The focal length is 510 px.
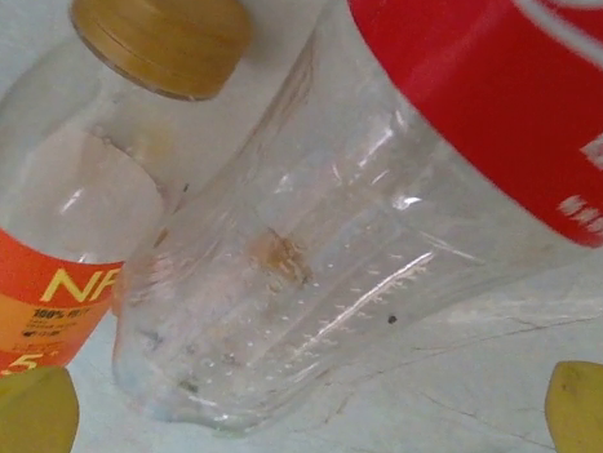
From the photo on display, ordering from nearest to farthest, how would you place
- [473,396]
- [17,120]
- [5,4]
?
[17,120] < [473,396] < [5,4]

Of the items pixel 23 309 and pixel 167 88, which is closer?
pixel 167 88

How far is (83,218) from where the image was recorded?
132 millimetres

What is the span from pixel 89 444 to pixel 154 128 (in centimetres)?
23.5

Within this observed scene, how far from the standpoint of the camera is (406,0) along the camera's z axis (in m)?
0.063

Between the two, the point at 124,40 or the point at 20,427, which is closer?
the point at 20,427

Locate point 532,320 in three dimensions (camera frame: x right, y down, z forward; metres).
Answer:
(0.062, 0.025, 0.136)

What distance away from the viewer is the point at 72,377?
270 millimetres

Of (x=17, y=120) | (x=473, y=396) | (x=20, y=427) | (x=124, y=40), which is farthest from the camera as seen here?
(x=473, y=396)

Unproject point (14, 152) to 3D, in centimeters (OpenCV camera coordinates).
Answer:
(-7.6, -2.0, 13.3)

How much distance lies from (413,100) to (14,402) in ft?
0.241

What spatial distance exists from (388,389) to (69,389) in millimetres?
107

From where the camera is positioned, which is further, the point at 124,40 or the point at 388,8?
the point at 124,40

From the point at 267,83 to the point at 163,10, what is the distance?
0.044 meters

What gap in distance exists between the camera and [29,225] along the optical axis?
0.440ft

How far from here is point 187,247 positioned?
0.387 ft

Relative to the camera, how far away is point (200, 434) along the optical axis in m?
0.234

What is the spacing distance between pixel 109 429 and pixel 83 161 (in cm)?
19.7

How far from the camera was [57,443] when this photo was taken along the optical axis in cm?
9.0

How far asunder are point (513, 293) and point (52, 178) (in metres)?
0.125

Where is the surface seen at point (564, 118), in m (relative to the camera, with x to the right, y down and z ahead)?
(0.032, -0.013, 0.061)

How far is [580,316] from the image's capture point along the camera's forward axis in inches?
5.11

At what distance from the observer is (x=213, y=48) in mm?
114
